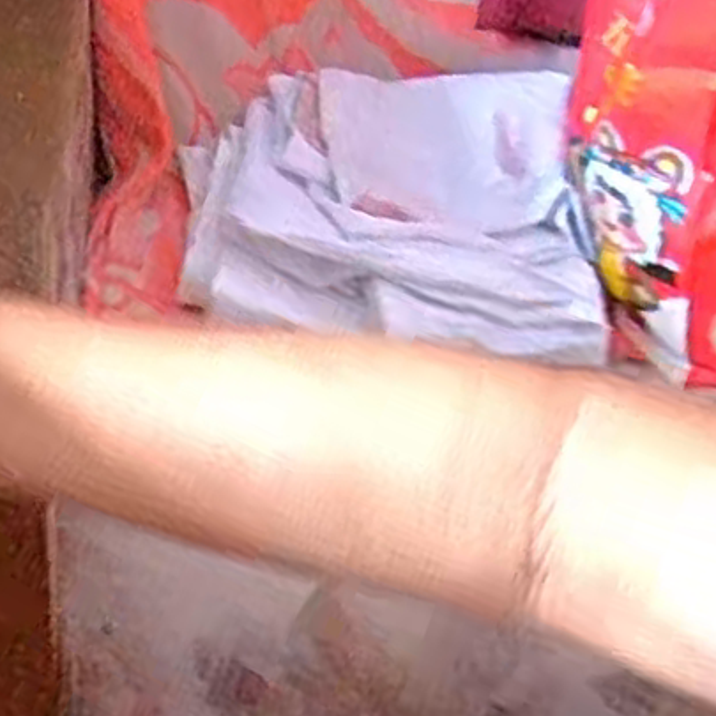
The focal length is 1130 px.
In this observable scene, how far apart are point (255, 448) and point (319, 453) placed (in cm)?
2.0

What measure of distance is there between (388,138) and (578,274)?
0.604 feet

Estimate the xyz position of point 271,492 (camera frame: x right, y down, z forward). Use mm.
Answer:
(-28, 43, 370)

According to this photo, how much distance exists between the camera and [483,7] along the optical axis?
971 millimetres

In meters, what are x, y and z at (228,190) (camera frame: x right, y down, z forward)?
(-0.094, -0.122, 0.810)

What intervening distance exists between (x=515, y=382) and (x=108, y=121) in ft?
1.968

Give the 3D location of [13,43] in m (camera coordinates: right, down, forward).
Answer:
(-0.262, -0.238, 0.816)

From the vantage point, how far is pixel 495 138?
874 millimetres

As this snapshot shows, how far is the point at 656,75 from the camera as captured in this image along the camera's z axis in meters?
0.706

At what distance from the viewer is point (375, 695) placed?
0.631 meters

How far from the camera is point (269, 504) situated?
0.371 metres

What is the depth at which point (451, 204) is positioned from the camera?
0.844 m

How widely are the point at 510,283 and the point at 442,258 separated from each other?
0.049 m

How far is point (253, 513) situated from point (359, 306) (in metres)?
0.426

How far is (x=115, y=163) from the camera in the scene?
88.8 centimetres

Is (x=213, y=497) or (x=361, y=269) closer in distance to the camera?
(x=213, y=497)

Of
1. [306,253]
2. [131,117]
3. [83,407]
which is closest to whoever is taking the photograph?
[83,407]

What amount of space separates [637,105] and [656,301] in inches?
5.77

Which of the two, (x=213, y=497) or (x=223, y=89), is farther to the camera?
(x=223, y=89)

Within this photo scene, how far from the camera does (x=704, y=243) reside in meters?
0.767

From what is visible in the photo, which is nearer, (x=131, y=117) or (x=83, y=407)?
(x=83, y=407)

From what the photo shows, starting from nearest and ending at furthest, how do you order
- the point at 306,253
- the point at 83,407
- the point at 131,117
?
the point at 83,407, the point at 306,253, the point at 131,117

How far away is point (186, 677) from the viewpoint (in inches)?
24.03
